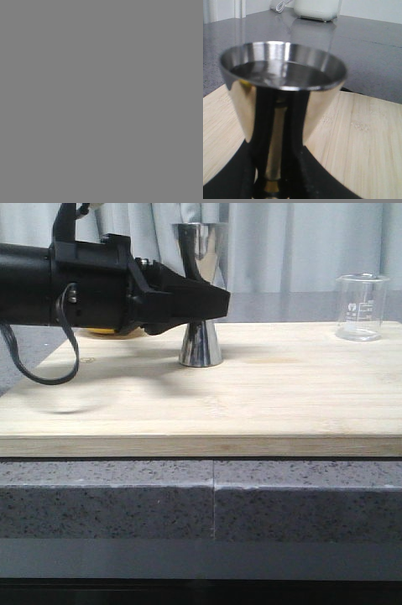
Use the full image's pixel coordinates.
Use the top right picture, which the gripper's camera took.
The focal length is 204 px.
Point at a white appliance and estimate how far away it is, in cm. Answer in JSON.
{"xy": [316, 9], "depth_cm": 89.8}
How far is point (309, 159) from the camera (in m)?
0.08
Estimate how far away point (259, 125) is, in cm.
6.7
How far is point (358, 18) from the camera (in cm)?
114.6
